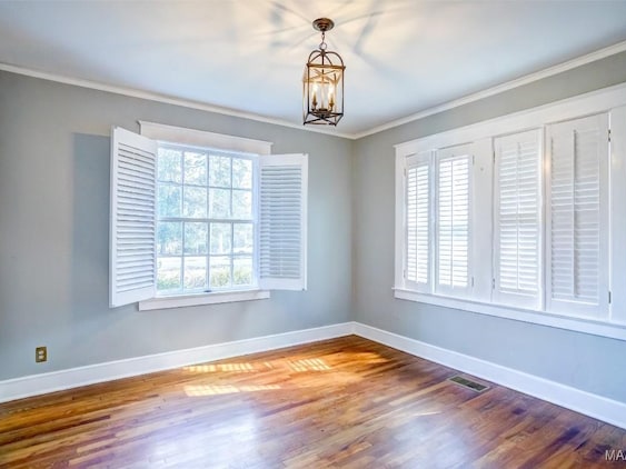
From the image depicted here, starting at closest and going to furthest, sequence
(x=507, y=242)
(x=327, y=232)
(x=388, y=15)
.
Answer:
(x=388, y=15) → (x=507, y=242) → (x=327, y=232)

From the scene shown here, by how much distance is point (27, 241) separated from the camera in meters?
2.96

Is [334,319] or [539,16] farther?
[334,319]

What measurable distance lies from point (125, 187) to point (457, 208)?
9.61 feet

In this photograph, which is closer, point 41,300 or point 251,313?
point 41,300

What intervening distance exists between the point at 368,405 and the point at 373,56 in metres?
2.55

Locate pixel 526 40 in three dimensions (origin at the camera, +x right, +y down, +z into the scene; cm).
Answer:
(140, -128, 243)

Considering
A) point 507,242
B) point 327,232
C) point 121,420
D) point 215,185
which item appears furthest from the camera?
point 327,232

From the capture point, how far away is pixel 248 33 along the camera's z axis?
240cm

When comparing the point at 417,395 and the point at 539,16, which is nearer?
the point at 539,16

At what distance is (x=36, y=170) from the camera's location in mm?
2999

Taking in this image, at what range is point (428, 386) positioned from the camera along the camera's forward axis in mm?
3134

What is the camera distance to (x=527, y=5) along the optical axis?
2057 mm

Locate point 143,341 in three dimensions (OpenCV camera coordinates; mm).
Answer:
(-1544, 981, 3451)

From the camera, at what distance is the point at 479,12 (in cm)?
213

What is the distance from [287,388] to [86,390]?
163 centimetres

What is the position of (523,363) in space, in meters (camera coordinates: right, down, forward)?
(1.71, 1.06, 3.02)

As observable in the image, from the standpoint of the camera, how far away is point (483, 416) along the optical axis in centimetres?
261

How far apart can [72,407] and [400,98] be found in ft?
12.1

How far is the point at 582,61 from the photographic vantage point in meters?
2.67

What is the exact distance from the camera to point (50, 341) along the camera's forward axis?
305cm

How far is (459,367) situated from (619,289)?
4.94 ft

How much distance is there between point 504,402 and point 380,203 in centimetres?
238
